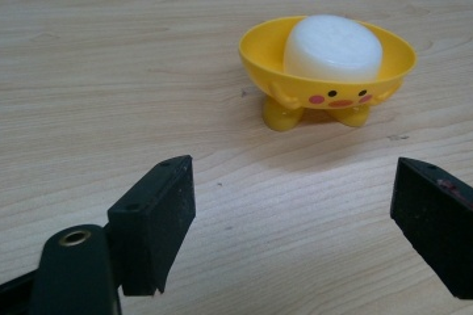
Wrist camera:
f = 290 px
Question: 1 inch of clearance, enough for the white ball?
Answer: no

